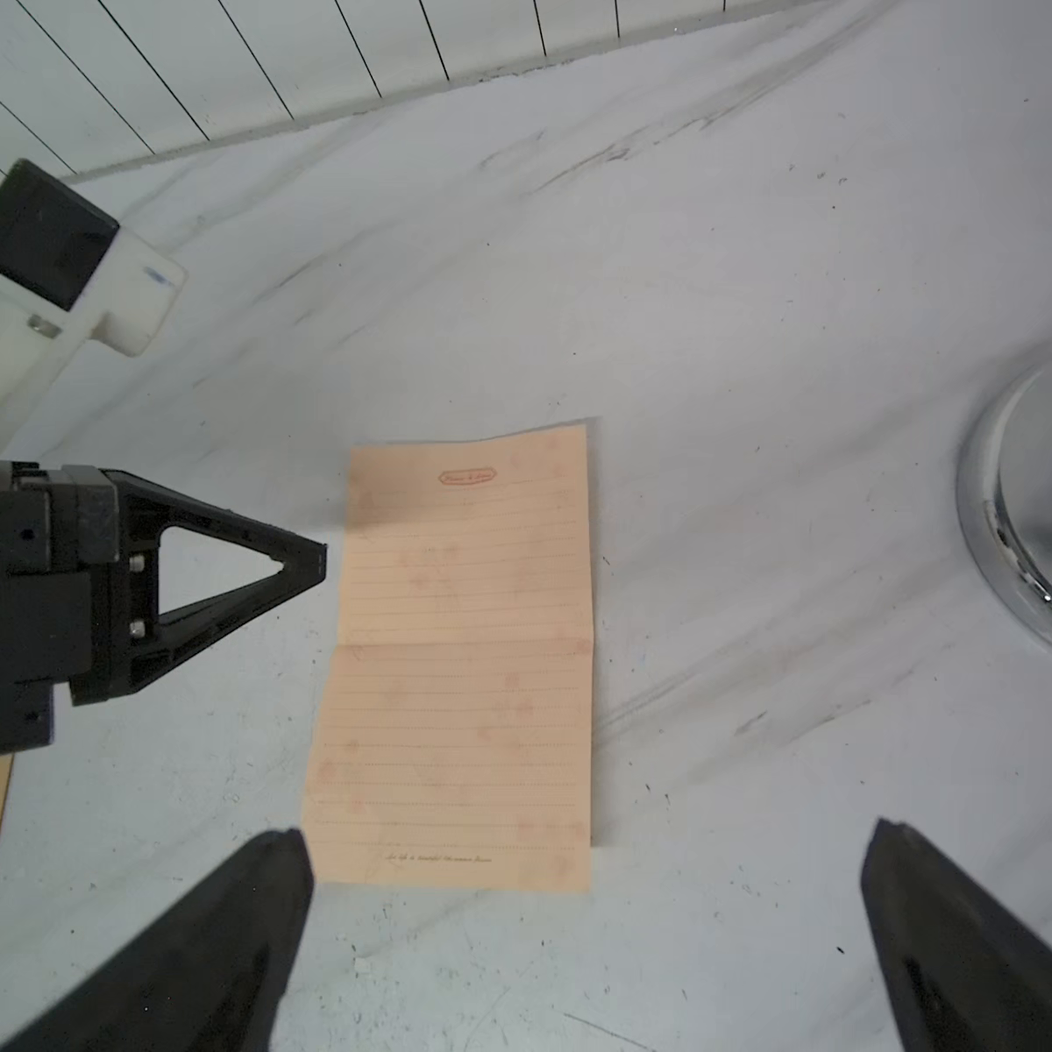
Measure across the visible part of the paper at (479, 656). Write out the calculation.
Real span ≈ 14.0 cm
Endpoints: (334, 654), (591, 658)
Apparent span = √((591 - 334)² + (658 - 654)²) = 257 px
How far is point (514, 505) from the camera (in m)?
0.330
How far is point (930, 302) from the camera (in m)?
0.329
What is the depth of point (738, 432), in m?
0.322
